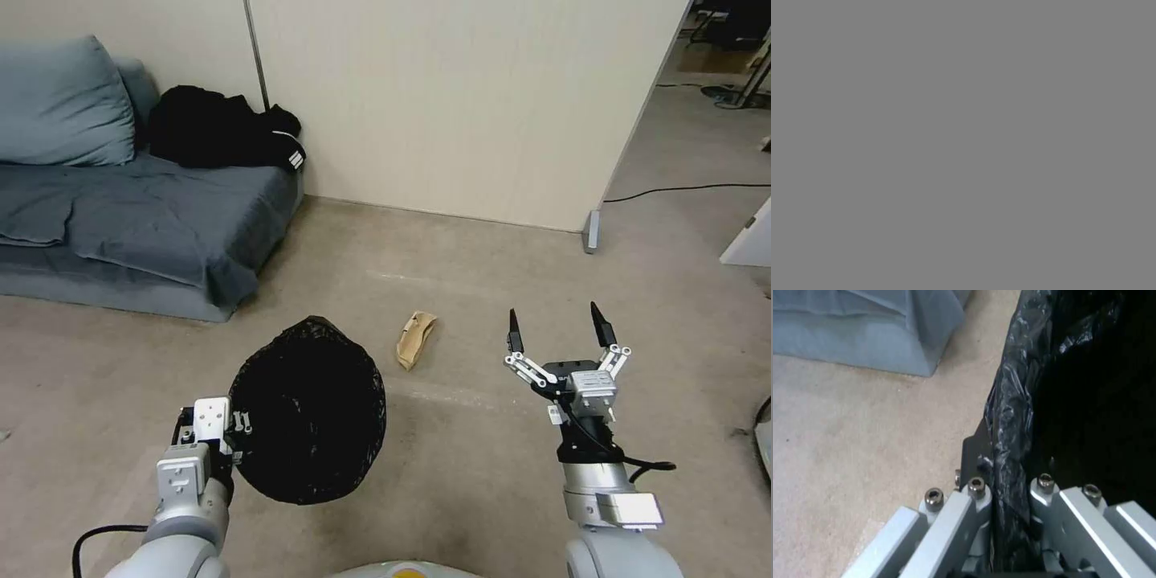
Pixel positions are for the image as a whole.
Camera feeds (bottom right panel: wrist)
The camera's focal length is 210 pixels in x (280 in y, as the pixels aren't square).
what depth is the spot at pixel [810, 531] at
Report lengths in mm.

517mm

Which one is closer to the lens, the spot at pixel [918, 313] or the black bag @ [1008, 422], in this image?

the black bag @ [1008, 422]

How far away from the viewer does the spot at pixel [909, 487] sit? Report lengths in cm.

52.7cm

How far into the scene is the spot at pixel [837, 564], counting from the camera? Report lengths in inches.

18.4in

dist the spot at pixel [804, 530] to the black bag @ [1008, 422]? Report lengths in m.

0.615m

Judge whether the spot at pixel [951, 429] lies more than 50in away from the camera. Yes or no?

no

